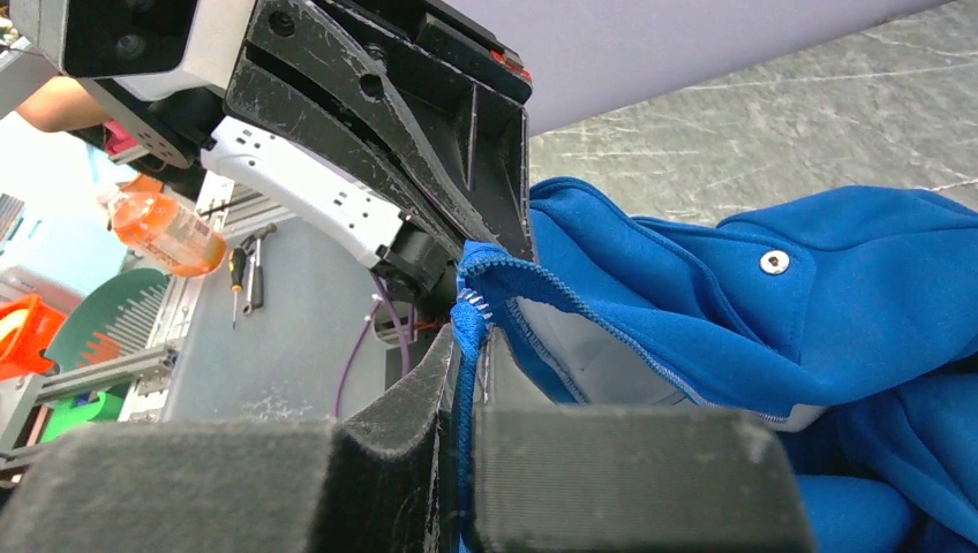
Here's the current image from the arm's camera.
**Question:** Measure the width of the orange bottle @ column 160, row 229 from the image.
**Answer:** Around 3.8 in.

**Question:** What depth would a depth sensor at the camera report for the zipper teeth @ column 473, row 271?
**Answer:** Around 5.6 in.

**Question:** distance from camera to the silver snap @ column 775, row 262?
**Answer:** Around 10.2 in.

